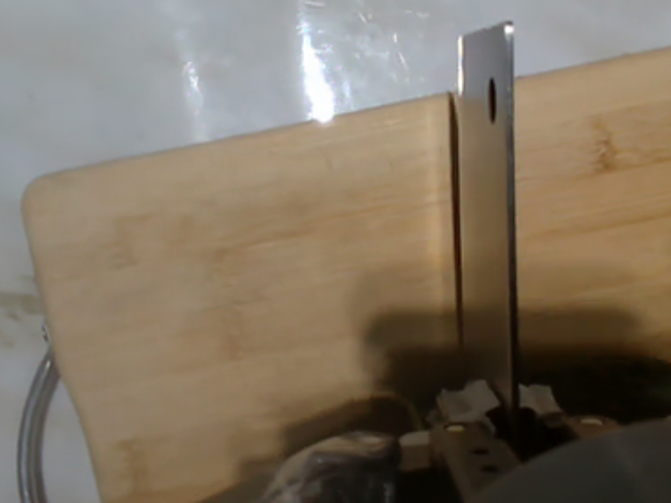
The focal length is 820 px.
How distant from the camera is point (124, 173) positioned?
0.287 m

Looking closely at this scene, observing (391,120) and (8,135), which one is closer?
(391,120)

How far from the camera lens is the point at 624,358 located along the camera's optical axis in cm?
29.0

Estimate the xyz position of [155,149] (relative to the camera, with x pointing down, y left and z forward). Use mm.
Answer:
(-38, 67, 305)

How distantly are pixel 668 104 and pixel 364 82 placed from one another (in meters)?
0.107

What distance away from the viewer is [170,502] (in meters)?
0.295

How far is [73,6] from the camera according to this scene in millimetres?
303

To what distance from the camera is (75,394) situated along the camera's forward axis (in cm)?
29.3

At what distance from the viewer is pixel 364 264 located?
0.289m

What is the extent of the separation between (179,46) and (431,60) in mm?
94

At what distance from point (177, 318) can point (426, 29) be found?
139mm

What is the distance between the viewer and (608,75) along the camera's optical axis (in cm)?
28.3

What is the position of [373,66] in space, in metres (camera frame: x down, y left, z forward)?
(-0.069, -0.014, 0.303)

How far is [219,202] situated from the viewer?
11.32 inches

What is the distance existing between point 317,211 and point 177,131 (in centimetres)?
6.3

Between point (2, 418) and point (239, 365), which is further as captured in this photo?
point (2, 418)

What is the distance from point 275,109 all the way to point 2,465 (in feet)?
0.548

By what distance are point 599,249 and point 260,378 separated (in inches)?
5.01

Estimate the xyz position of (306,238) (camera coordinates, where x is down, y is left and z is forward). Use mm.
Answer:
(-4, 10, 288)

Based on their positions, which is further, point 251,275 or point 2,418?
point 2,418

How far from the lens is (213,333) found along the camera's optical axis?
29.1 cm
